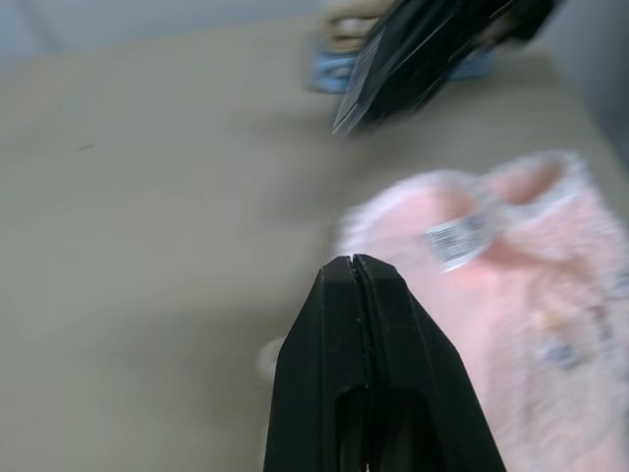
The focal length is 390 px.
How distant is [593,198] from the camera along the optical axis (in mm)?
223

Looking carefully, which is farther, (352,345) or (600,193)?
(600,193)

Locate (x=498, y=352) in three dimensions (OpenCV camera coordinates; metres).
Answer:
(0.082, 0.051, 0.172)

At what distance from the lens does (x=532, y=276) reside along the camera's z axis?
0.642 feet

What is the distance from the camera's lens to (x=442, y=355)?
6.5 centimetres

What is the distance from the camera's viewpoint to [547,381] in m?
0.163

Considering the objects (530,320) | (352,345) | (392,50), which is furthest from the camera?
(530,320)

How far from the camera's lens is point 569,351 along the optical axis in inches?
6.73

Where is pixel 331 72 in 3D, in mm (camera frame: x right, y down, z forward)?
(16, -161, 376)

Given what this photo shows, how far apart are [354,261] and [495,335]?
0.119 meters

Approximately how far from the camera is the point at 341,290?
0.250 ft

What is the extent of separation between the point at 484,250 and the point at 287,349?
16.2cm

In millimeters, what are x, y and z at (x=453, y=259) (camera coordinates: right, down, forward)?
(71, 11, 199)

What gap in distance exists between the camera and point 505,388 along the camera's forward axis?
16.1cm

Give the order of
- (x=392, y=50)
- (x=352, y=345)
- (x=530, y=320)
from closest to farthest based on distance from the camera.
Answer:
(x=352, y=345) < (x=392, y=50) < (x=530, y=320)

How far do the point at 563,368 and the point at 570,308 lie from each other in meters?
0.033

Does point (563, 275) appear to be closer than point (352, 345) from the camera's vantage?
No

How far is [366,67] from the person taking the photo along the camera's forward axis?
13.3 centimetres

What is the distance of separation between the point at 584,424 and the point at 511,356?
0.034 metres

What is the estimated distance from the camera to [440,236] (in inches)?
8.02

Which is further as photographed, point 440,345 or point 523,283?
point 523,283

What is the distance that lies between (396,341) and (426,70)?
3.82 inches

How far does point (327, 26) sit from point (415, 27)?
0.266m
